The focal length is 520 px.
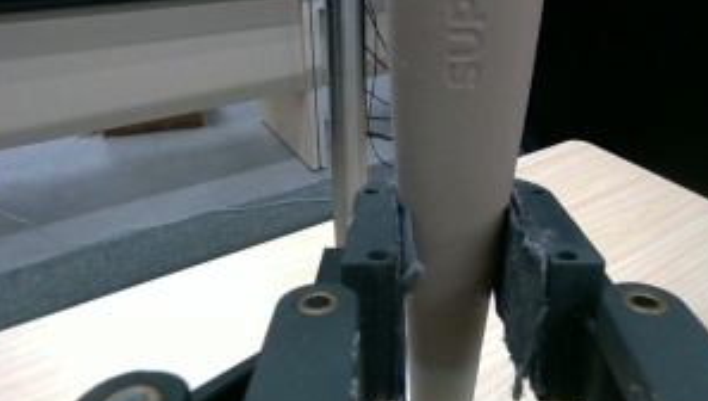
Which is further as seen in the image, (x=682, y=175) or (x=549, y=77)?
(x=549, y=77)

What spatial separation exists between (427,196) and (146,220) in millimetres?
1841

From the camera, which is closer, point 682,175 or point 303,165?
point 682,175

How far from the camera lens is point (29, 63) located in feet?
4.804

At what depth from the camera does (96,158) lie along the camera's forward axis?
85.88 inches

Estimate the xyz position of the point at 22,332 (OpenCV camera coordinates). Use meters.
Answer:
(-0.279, 0.112, 0.473)

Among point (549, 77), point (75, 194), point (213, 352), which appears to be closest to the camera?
point (213, 352)

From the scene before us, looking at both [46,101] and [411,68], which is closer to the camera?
[411,68]

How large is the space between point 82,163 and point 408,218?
2.317 m

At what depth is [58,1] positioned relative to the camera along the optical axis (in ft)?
3.165

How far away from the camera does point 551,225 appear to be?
0.085 metres

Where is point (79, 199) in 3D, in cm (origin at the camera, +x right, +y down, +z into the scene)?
(-95.1, -0.6, 191.6)

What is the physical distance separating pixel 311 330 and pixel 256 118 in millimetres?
2508

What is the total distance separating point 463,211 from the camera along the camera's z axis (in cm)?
8.9

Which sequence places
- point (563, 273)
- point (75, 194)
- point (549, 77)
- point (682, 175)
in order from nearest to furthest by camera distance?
point (563, 273) < point (682, 175) < point (549, 77) < point (75, 194)

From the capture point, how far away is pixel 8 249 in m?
1.678

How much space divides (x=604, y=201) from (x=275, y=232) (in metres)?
1.266

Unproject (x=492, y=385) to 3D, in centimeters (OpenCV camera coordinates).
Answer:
(10.9, 14.4, 39.9)

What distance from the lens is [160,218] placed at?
1810mm

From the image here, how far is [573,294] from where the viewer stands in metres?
0.074

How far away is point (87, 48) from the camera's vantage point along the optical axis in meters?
1.504

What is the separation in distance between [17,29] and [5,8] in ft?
1.835
